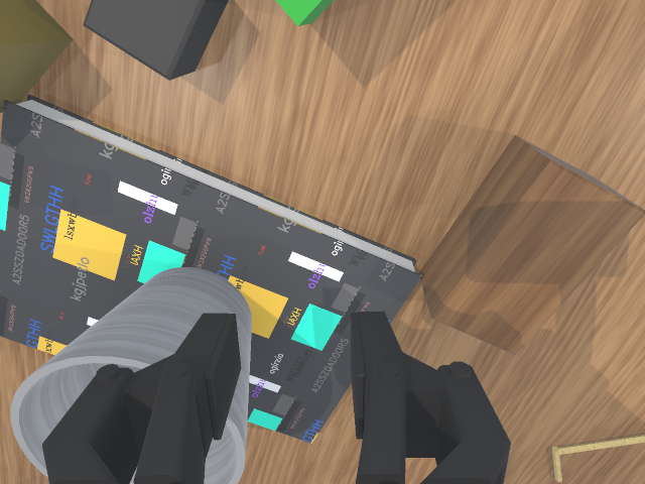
Tell me if the cube @ <157, 30> is farther away than the book @ <176, 213>.
Options: Yes | No
Answer: No
Tell me if the hex key @ <590, 448> is farther away than the block @ <523, 246>.
Options: Yes | No
Answer: Yes
Tell me if the cup @ <140, 345> is farther away than point <555, 395>.
Options: No | Yes
Answer: No
